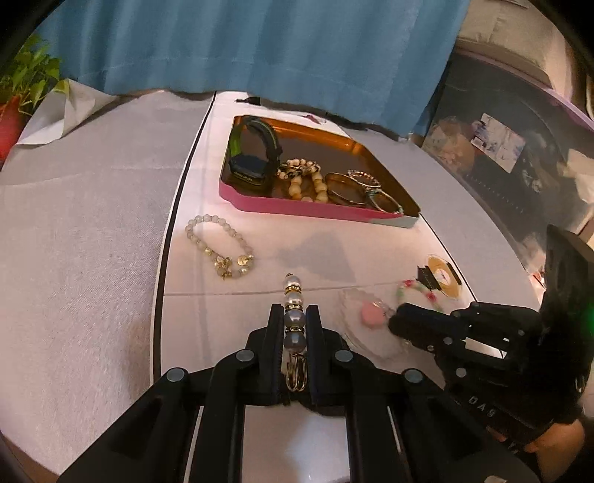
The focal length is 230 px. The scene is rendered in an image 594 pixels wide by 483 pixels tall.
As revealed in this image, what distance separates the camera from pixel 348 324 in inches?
6.07

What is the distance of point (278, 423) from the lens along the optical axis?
0.10m

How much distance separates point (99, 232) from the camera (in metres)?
0.14

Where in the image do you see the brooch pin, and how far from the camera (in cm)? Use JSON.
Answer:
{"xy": [294, 316], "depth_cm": 11.9}

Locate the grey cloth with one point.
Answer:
[82, 230]

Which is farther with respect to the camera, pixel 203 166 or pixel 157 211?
pixel 203 166

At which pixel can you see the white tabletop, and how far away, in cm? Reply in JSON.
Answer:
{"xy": [230, 297], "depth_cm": 14.5}

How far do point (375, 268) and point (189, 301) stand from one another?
0.16 meters

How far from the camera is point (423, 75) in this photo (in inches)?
16.94

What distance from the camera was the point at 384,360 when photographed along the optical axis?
0.14 m

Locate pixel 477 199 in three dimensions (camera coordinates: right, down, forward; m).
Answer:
(0.516, -0.150, 0.483)

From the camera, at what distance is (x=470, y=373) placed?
87 mm

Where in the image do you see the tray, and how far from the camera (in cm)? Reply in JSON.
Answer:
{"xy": [297, 210], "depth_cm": 21.4}

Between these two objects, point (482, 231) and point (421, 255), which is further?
point (482, 231)

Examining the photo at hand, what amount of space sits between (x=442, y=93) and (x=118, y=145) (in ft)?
2.93

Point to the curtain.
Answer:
(260, 48)

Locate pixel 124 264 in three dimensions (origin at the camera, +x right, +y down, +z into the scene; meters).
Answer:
(-0.126, 0.009, 0.135)

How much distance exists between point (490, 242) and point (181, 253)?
20.56 inches

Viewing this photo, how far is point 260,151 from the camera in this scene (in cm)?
30.0

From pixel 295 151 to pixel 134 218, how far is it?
254 mm

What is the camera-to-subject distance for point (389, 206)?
11.21 inches

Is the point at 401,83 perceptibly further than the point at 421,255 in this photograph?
Yes
